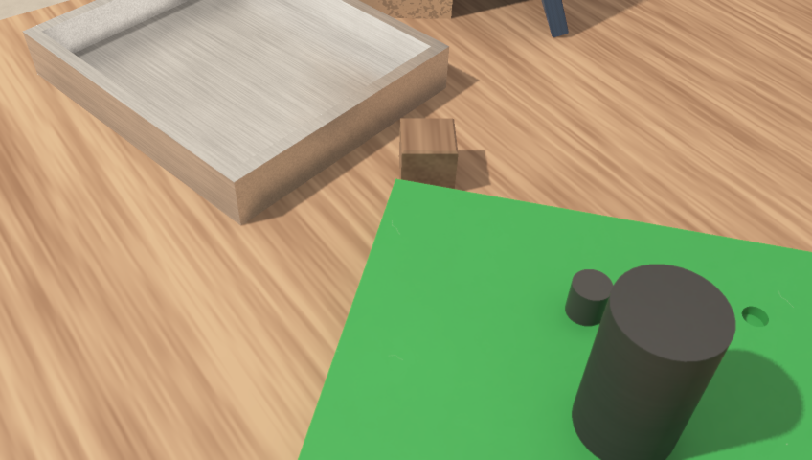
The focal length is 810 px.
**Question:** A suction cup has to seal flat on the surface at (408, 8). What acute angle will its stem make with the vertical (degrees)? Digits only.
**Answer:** 90

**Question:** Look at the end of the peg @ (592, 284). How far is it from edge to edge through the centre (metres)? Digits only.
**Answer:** 0.012

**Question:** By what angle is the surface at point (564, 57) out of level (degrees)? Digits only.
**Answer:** 0

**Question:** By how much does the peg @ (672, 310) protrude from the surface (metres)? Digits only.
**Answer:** 0.049

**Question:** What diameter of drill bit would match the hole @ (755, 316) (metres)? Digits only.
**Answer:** 0.008

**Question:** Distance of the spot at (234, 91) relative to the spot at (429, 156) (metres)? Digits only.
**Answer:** 0.096

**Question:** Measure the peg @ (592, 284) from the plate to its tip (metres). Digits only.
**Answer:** 0.012

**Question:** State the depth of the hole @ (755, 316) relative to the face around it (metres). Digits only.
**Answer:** 0.004

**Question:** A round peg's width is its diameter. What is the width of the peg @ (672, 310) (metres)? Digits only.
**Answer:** 0.029

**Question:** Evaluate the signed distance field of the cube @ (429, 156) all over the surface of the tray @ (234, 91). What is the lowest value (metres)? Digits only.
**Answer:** 0.016

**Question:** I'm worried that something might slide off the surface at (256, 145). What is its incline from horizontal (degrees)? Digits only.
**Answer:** 0

